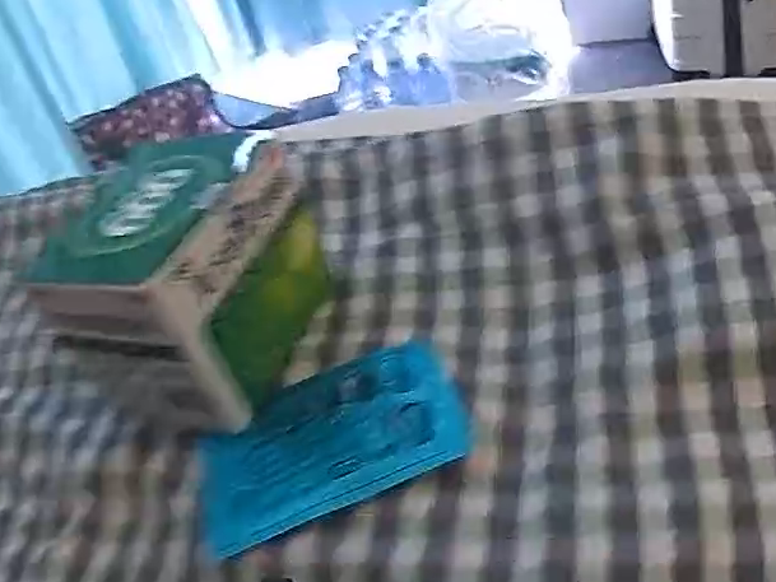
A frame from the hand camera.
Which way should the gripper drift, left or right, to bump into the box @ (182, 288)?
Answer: Left.
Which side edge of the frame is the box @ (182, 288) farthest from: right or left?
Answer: Right.
